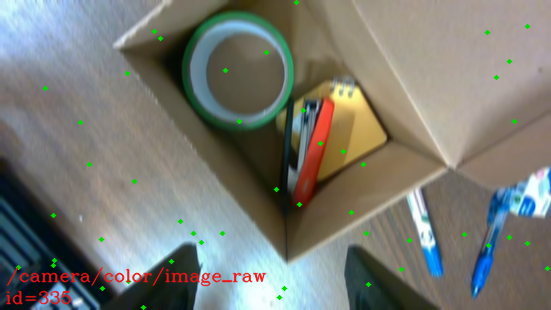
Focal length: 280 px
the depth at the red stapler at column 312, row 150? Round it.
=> 0.25m
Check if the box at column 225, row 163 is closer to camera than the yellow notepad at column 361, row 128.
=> yes
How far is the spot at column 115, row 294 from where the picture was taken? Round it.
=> 0.34m
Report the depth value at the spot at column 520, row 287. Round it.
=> 0.32m
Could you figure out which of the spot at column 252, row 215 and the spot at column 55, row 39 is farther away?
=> the spot at column 55, row 39
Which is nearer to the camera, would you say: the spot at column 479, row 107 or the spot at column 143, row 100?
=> the spot at column 479, row 107
